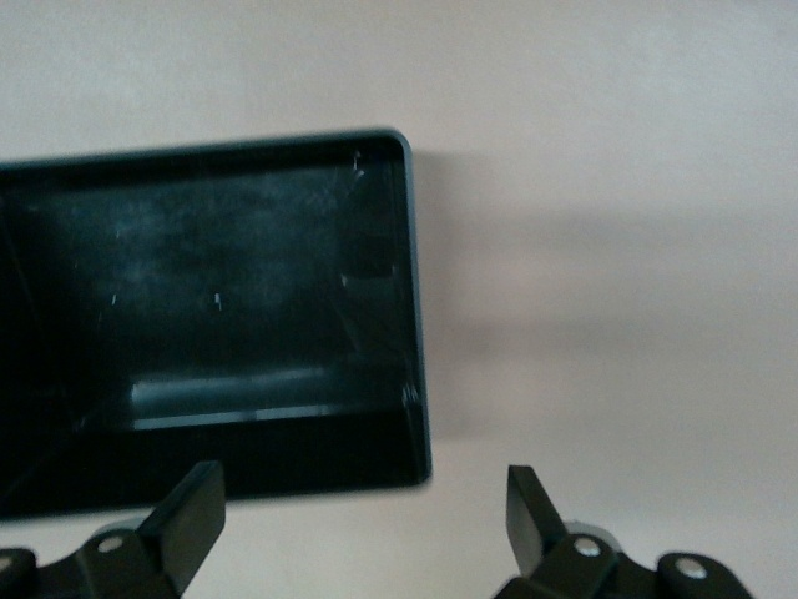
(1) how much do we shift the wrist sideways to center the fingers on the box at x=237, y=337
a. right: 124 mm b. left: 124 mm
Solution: b
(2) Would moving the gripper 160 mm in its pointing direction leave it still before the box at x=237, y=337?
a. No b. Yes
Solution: b
